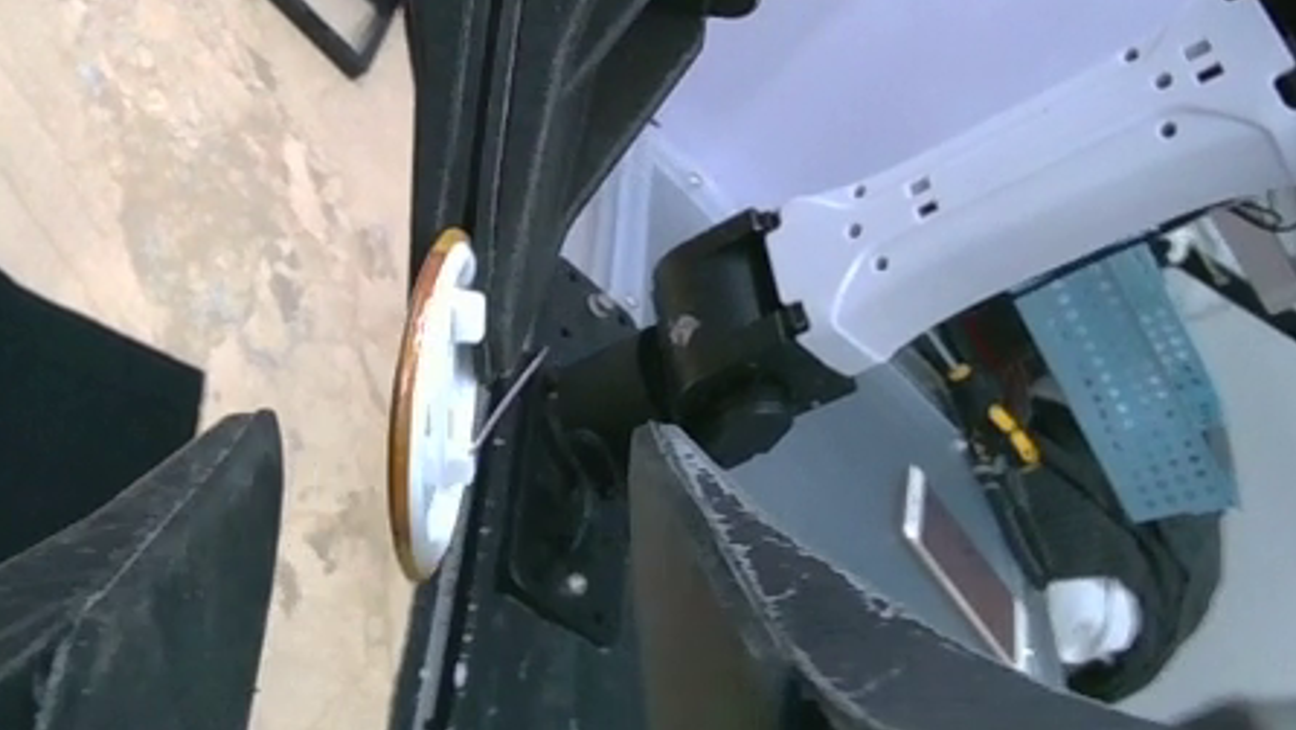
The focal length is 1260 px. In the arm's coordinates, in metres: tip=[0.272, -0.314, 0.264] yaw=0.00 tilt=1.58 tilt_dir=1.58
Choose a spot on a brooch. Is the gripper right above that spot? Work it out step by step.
Brooch: pixel (434, 405)
Going straight down, the gripper lands at: (445, 447)
Error right in the image ~ -0.003 m
Error up in the image ~ 0.004 m
Image right, in the arm's axes = (cos(yaw), sin(yaw)) = (cos(0.00), sin(0.00)) = (1.000, 0.000)
Image up, in the arm's axes = (-sin(yaw), cos(yaw)) = (0.000, 1.000)
Move = error right * image right + error up * image up = -0.003 * (1.000, 0.000) + 0.004 * (0.000, 1.000) = (-0.003, 0.004) m
New position = tip + move = (0.272, -0.314) + (-0.003, 0.004) = (0.269, -0.310) m
Length of the move = sqrt((-0.003)**2 + 0.004**2) = 0.005 m
Lined up (within 0.02 m)? 0.005 < 0.02, so yes
